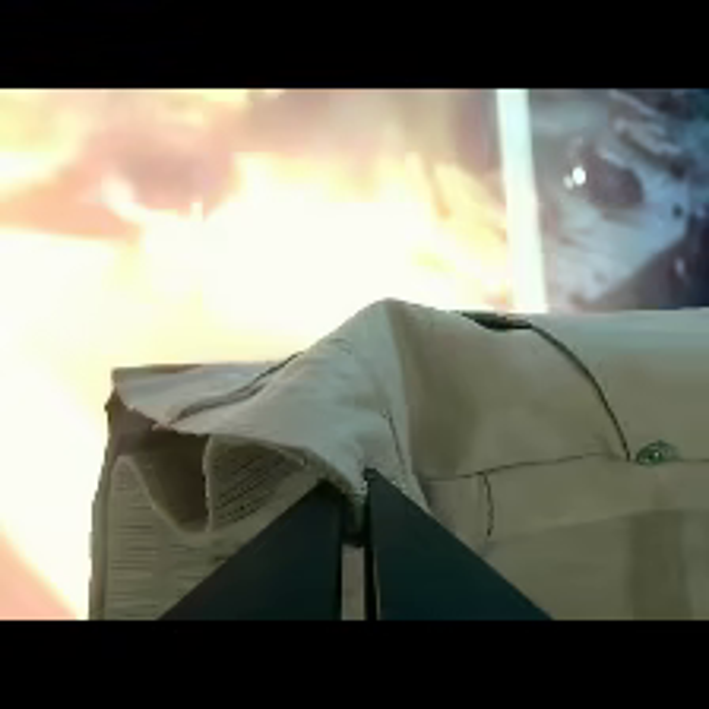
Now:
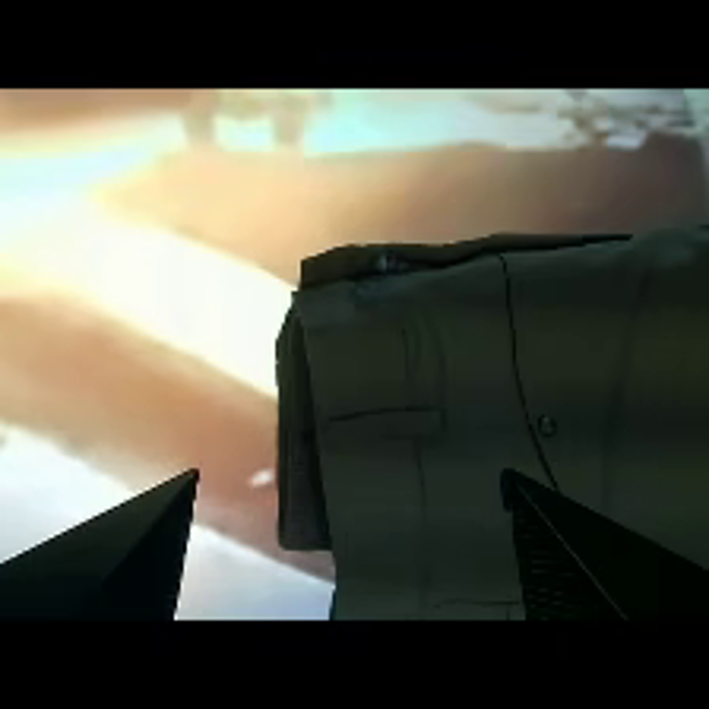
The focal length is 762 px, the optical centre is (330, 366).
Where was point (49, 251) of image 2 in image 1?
out of view
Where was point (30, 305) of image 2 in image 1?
out of view
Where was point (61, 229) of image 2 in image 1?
out of view
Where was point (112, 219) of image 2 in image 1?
[29, 241]
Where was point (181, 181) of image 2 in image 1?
[120, 228]
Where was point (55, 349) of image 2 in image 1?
out of view
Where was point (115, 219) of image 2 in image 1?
[33, 243]
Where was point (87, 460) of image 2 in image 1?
out of view
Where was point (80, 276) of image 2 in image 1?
out of view
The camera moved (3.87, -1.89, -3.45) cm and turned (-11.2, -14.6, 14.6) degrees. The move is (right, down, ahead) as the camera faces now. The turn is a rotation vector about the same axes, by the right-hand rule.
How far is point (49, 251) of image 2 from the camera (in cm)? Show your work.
Same point in image 1: out of view, so can't triangulate
Depth ≈ 31.5 cm
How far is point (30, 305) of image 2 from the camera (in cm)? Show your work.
Same point in image 1: out of view, so can't triangulate
Depth ≈ 31.1 cm
